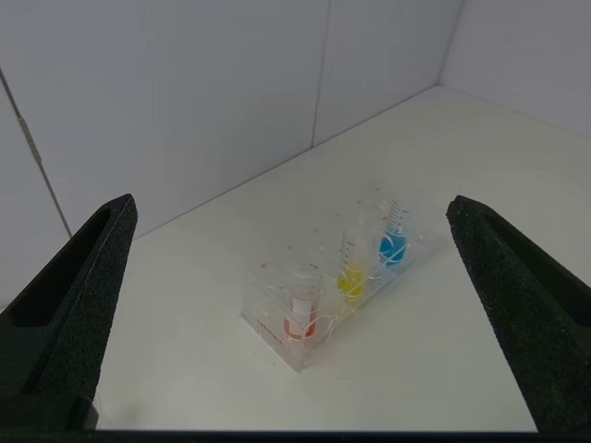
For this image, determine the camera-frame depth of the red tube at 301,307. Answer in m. Looks like 0.351 metres.
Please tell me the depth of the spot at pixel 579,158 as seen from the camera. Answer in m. That's 0.703 metres.
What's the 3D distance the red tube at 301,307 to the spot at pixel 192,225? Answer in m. It comes to 0.233 metres.
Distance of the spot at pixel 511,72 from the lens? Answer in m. 0.773 metres from the camera.
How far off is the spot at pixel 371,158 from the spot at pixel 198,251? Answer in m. approx 0.330 metres
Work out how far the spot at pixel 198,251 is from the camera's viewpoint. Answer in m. Roughly 0.492 metres from the viewpoint.
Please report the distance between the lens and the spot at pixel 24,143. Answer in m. It's about 0.336 metres away.
